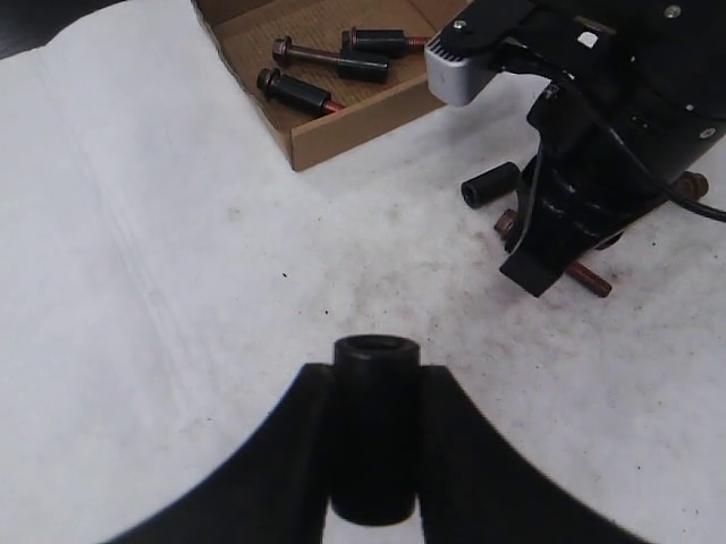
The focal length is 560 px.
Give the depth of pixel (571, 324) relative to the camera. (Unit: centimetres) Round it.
It's roughly 32 cm from the lens.

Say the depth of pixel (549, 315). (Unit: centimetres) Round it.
That's 32 cm.

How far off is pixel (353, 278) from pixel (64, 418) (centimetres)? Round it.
Straight line: 17 cm.

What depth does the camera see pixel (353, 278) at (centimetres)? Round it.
33 cm or so.

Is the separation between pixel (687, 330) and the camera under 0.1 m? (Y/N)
N

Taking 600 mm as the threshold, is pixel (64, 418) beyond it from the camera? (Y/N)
N

